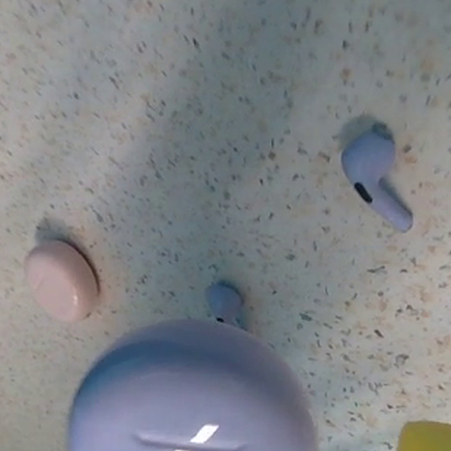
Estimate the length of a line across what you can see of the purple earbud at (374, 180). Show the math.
Physical size ≈ 2.8 cm
Edges: (363, 131), (383, 218)
Apparent size = √((383 − 363)² + (218 − 131)²) = 89 px
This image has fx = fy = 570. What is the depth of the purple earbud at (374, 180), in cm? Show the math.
Distance from the camera = focal length × physical size ÷ apparent size = 570 × 2.8 ÷ 89 = 17.9 cm
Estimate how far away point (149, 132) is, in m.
0.24
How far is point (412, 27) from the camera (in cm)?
15.9
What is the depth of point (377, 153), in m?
0.17
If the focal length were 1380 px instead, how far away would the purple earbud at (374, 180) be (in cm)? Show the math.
Distance from the camera = focal length × physical size ÷ apparent size = 1380 × 2.8 ÷ 89 = 43.4 cm
